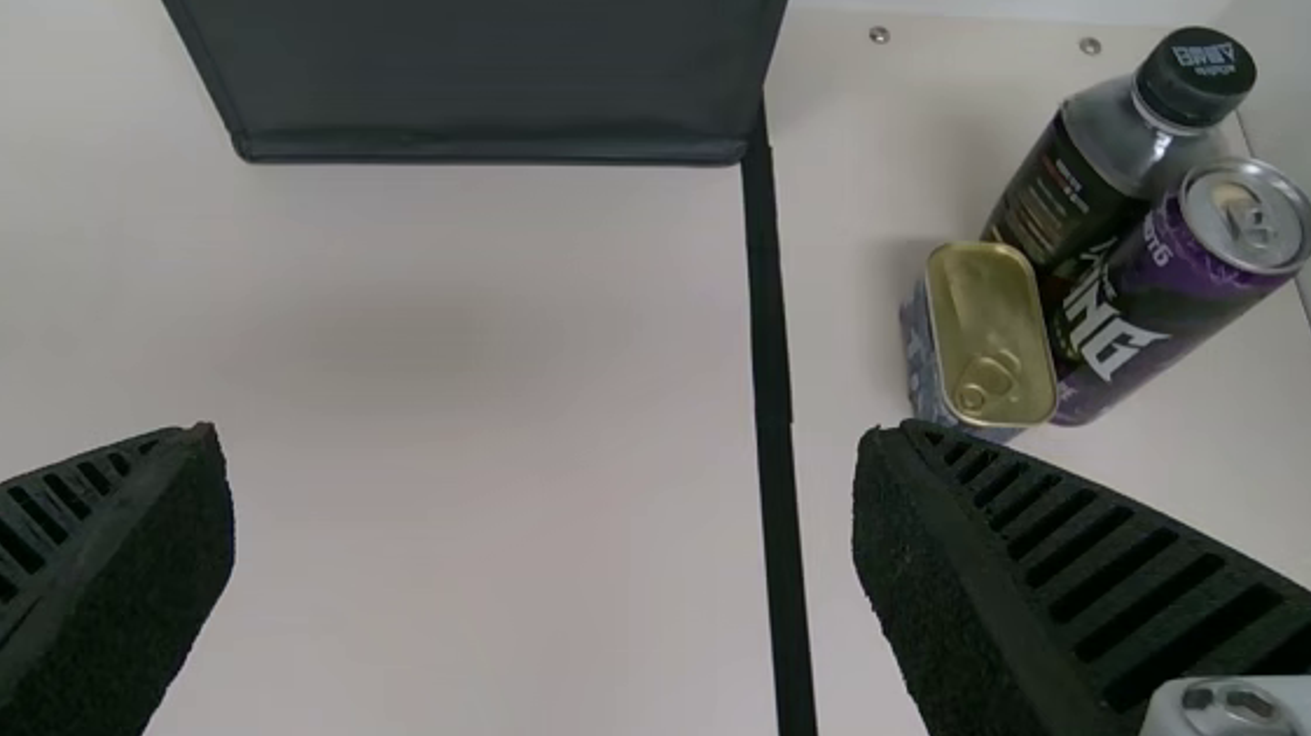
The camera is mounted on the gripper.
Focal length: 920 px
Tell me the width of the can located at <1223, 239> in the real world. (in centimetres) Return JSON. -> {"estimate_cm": 5.4}
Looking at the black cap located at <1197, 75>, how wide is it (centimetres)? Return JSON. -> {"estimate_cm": 4.0}
